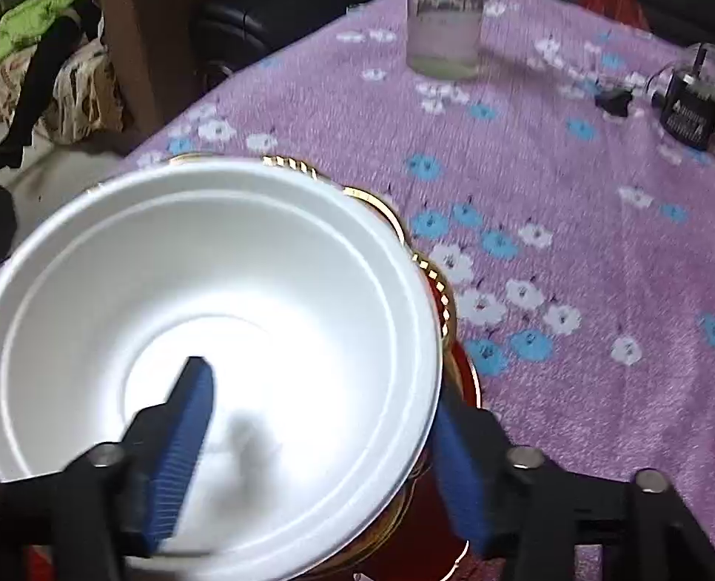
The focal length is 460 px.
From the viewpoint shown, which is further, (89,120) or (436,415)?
(89,120)

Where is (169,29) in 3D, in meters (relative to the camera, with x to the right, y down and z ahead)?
(-0.528, -0.742, 1.062)

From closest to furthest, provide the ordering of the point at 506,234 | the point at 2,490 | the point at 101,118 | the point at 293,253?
the point at 2,490, the point at 293,253, the point at 506,234, the point at 101,118

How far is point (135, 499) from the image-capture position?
0.067m

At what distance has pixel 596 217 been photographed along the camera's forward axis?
260 mm

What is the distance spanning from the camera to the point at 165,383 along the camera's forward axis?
145mm

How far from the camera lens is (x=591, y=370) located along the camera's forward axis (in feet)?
0.655

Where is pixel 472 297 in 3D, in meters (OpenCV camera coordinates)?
(0.058, 0.004, 0.226)

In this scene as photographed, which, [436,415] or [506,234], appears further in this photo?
[506,234]

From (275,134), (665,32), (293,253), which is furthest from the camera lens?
(665,32)

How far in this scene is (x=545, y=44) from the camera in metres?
0.414

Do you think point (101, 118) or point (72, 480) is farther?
point (101, 118)

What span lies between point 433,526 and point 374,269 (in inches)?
3.12

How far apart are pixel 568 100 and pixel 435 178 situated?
7.16 inches

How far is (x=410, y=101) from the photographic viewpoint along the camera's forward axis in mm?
329

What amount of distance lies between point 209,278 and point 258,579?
0.108 metres

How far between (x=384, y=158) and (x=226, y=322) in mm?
174

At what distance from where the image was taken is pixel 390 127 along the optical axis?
308mm

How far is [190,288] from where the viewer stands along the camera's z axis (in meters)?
0.157

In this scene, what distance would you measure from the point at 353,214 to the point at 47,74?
1.775 meters

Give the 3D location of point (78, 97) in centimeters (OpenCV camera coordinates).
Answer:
(-97.3, -66.6, 126.9)

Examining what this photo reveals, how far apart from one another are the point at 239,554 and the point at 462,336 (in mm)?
154

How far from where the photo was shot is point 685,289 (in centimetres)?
22.5
